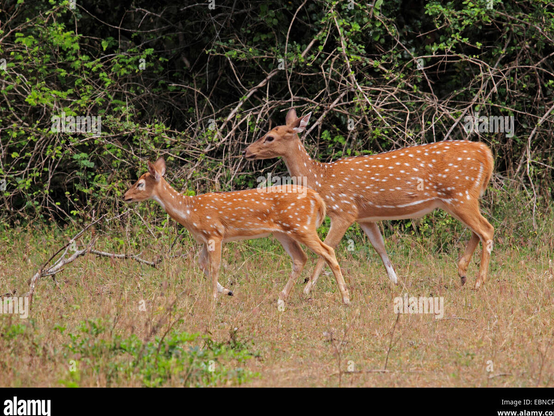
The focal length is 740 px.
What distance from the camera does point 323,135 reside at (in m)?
9.64

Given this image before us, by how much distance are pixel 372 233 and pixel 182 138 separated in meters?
3.13

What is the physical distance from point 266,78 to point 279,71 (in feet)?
1.08

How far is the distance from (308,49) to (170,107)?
236cm

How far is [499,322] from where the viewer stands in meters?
6.07

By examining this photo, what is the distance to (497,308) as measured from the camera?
6438mm

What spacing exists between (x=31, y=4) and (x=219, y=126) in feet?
10.4

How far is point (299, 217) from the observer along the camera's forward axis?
728 cm

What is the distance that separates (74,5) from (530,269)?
6.53 m

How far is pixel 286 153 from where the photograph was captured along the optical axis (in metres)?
8.32

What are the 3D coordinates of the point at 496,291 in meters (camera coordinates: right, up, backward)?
(2.07, -0.79, -6.98)

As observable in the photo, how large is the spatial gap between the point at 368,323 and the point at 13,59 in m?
6.57

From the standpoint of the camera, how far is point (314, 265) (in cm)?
855

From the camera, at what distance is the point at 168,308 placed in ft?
18.1

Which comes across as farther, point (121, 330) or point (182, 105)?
point (182, 105)

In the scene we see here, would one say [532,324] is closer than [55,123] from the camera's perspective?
Yes

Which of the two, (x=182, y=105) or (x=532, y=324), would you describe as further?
(x=182, y=105)

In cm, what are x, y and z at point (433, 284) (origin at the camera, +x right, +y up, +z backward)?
(163, -79, -770)

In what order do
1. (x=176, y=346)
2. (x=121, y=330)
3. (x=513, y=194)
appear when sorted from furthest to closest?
1. (x=513, y=194)
2. (x=121, y=330)
3. (x=176, y=346)

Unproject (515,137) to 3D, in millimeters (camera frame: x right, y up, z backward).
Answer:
(3236, 954, -10040)

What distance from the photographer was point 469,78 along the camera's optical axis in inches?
402

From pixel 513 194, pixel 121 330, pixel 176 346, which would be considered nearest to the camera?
pixel 176 346

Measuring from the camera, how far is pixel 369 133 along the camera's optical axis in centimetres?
956
